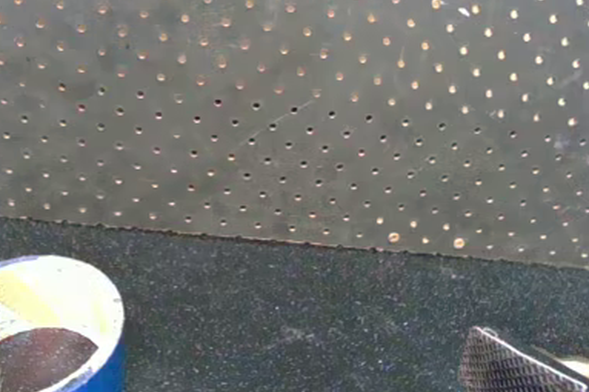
From fingertips to the tape roll at [42, 300], what's the distance in inches? No need to be exact. Just the number.
8
Side offset from my fingertips to the pegboard at [417, 77] in inches? No need to be exact.
5 to the right
find the forward offset of the pegboard at [417, 77] from the fingertips along the gripper's axis
Answer in inches. No need to be exact. Just the number.
10
